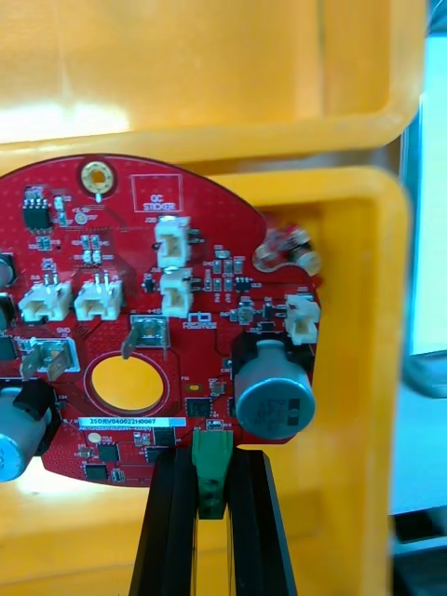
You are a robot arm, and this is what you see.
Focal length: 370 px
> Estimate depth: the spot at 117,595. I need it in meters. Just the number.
0.273
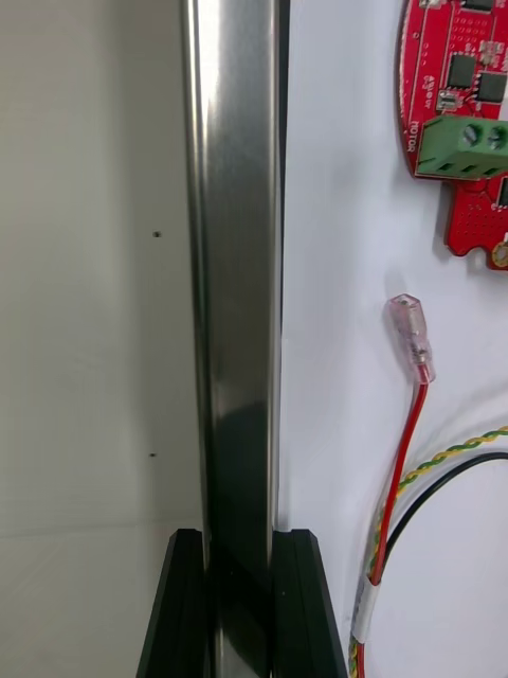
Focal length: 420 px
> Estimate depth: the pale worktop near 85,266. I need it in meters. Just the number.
0.107
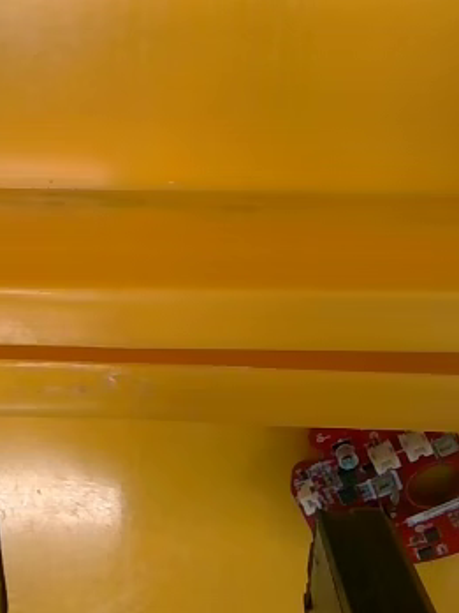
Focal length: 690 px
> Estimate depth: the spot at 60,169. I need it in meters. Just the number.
0.205
